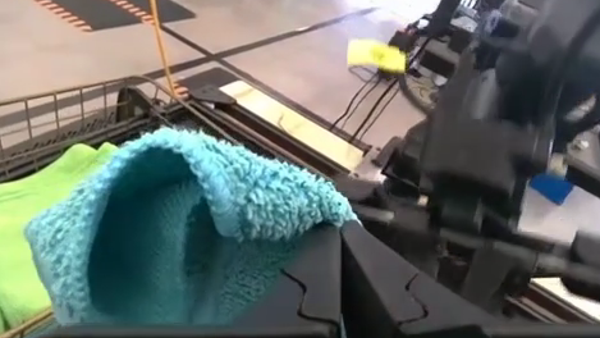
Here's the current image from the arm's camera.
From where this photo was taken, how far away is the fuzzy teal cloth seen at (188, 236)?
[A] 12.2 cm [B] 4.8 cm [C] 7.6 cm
[A]
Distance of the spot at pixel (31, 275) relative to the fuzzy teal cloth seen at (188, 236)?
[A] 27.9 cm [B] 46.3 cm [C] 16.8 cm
[A]
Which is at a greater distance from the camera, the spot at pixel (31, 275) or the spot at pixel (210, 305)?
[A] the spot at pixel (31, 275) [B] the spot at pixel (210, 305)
[A]
